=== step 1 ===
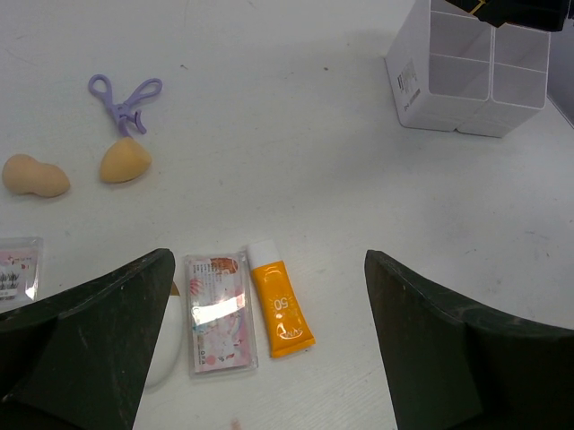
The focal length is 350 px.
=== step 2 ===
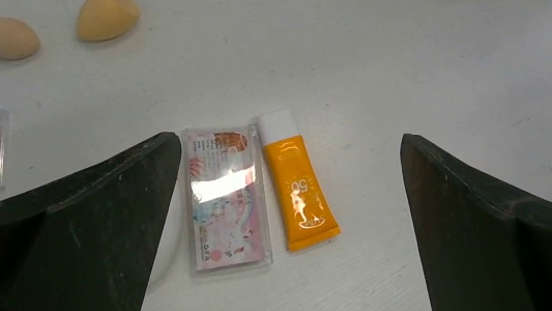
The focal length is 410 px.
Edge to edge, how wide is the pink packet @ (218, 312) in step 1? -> 6.0 cm.
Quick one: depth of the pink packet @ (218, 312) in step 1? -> 34.1 cm.
